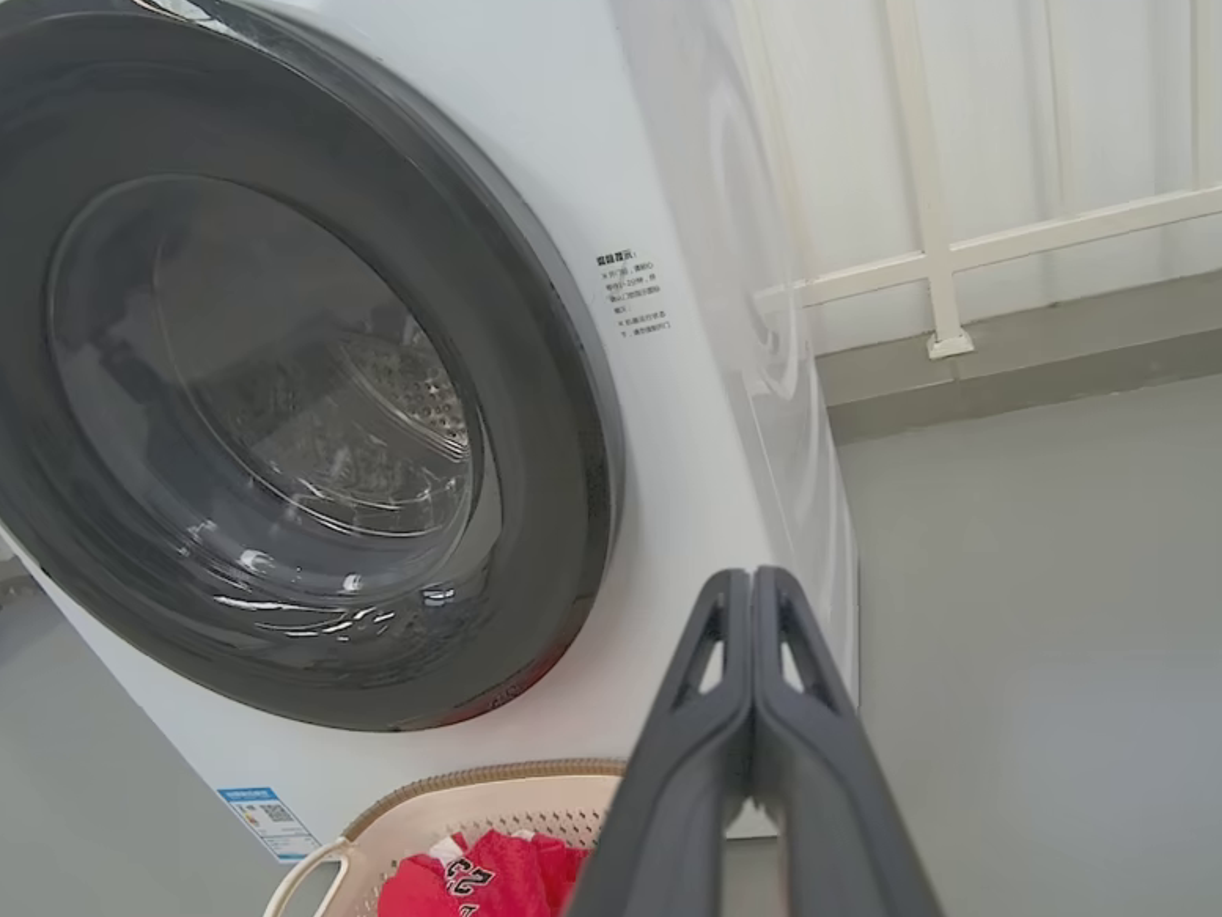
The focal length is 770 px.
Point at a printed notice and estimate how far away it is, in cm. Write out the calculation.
Location: (633, 280)
Endpoints: (623, 251), (648, 334)
Span in the image = √((648 - 623)² + (334 - 251)²) = 87 px
Real span ≈ 4.6 cm
Depth = focal length · real span / span in the image = 770 · 4.6 / 87 = 40.7 cm
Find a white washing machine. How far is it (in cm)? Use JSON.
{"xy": [164, 257], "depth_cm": 49.0}
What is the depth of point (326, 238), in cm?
46.2
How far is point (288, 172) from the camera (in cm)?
39.1
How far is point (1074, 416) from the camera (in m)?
1.199
